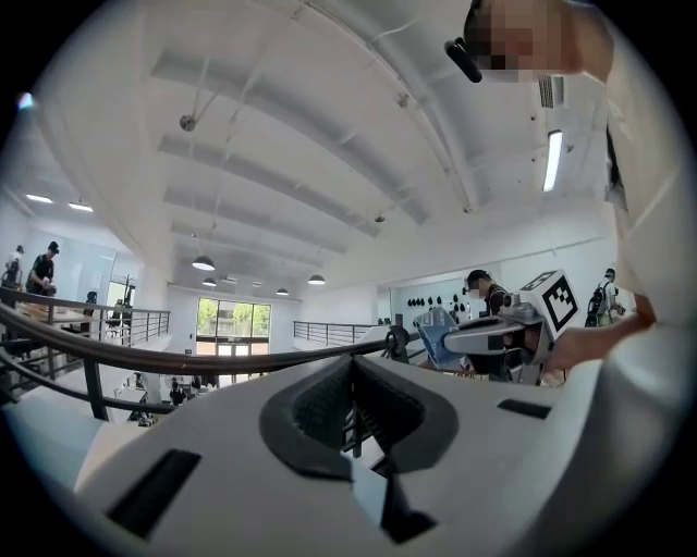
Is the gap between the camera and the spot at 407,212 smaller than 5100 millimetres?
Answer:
yes
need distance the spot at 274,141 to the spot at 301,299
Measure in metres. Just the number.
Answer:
5.760
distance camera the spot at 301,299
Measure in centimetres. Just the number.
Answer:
682.3
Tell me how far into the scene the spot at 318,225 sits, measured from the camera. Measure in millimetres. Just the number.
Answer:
4611
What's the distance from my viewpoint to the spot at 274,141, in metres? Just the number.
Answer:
2.094
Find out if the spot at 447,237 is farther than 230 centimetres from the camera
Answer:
yes
